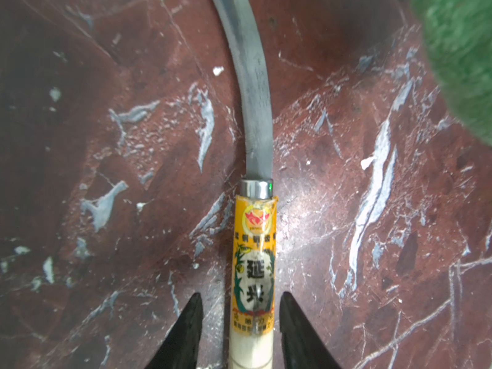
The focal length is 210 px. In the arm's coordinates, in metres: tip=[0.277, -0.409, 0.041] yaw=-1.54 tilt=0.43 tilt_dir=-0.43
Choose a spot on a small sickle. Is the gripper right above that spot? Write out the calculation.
Small sickle: at (252, 255)
Going straight down, the gripper lands at: (239, 295)
Gap right in the image ≈ 0.007 m
Gap up in the image ≈ 0.019 m
Image right, in the arm's axes = (cos(yaw), sin(yaw)) = (cos(-1.54), sin(-1.54)) = (0.031, -1.000)
Image up, in the arm's axes = (-sin(yaw), cos(yaw)) = (1.000, 0.031)
Move = gap right × image right + gap up × image up = 0.007 × (0.031, -1.000) + 0.019 × (1.000, 0.031) = (0.019, -0.006) m
Goal = tip + move = (0.277, -0.409) + (0.019, -0.006) = (0.296, -0.415) m
Distance to move = √(0.019² + (-0.006)²) = 0.01992 m
Lined up (within 0.02 m)? 0.01992 < 0.02, so yes
